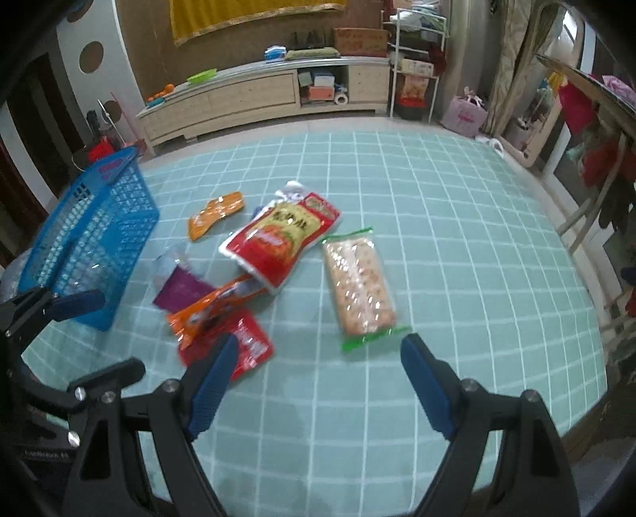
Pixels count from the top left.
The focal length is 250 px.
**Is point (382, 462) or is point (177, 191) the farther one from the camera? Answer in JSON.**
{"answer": "point (177, 191)"}

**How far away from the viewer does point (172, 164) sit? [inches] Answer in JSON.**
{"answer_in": 17}

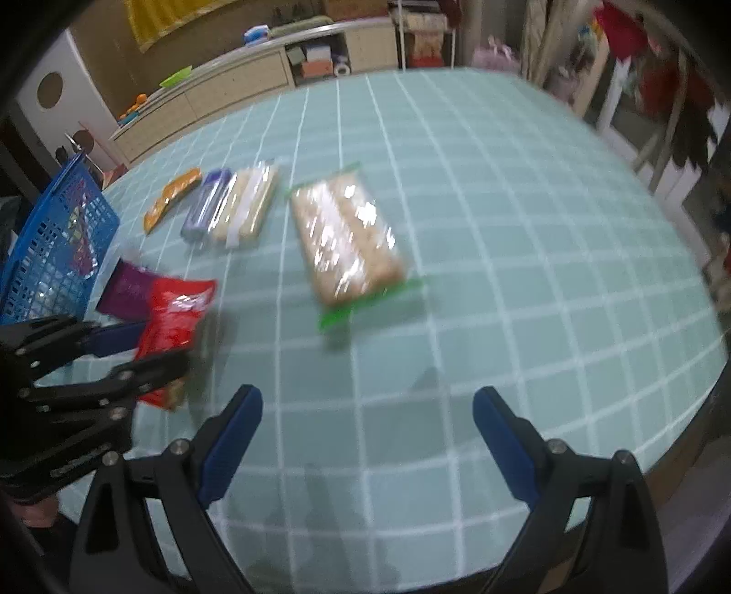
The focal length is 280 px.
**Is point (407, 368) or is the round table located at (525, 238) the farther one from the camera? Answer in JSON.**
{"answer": "round table located at (525, 238)"}

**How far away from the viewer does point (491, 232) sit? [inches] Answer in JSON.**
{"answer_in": 7}

